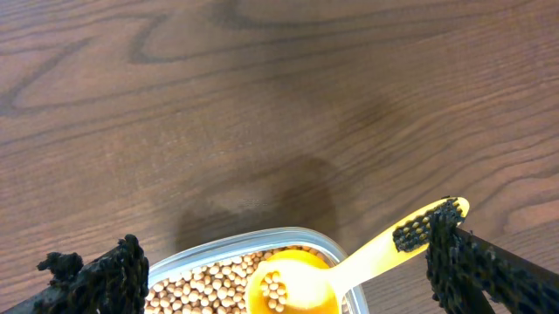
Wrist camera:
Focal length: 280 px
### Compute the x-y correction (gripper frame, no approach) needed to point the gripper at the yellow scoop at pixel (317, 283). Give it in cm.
2.5 cm right and 7.7 cm down

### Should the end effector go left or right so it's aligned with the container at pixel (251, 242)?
left

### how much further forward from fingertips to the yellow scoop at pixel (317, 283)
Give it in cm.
about 5.7 cm

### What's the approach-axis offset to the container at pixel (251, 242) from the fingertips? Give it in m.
about 0.073 m

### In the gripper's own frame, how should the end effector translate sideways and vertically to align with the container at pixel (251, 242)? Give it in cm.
1.7 cm left and 5.8 cm down

